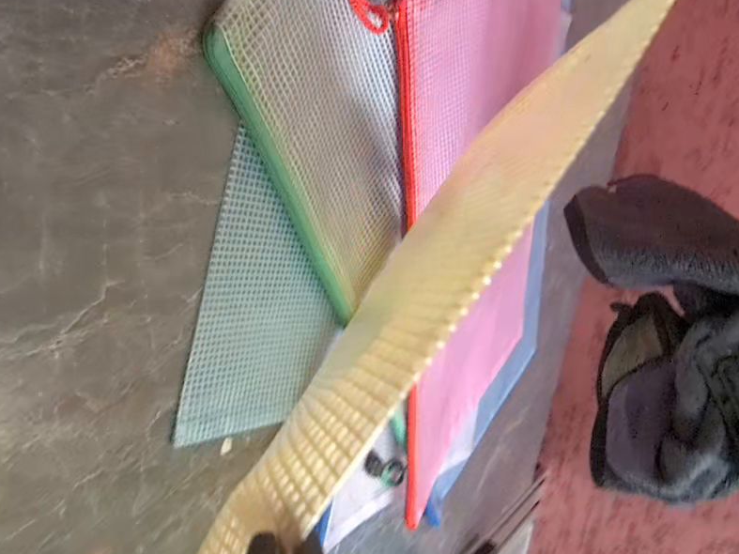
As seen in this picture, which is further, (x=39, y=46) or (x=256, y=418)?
(x=256, y=418)

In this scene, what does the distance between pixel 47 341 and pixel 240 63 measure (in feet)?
0.355

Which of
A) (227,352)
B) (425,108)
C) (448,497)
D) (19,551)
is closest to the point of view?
(19,551)

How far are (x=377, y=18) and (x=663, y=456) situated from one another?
0.266m

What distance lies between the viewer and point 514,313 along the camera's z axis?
1.934 ft

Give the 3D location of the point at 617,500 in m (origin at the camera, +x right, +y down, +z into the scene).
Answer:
(0.306, 0.259, 0.886)

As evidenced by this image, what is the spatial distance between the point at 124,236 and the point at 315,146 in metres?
0.100

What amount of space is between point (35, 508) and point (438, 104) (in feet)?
0.855

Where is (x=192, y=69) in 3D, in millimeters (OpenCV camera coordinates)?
(-60, -65, 201)

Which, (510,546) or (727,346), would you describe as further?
(510,546)

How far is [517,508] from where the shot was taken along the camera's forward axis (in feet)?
2.728

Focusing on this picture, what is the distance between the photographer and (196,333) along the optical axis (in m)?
0.239

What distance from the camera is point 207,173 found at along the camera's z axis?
0.723 feet

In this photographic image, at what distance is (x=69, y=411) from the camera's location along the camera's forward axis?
197mm

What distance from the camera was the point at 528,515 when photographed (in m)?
0.879

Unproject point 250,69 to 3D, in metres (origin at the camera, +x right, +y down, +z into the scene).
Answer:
(-0.044, -0.071, 0.220)

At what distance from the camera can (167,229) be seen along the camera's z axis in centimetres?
21.1

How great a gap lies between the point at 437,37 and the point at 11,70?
0.226 m

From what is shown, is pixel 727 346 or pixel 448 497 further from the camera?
pixel 448 497

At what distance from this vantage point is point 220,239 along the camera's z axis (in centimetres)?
23.6

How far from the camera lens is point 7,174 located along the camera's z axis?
0.156 metres

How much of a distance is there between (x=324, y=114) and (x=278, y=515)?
196mm

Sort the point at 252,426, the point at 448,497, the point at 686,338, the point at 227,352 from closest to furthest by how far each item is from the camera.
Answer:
the point at 227,352 → the point at 252,426 → the point at 686,338 → the point at 448,497
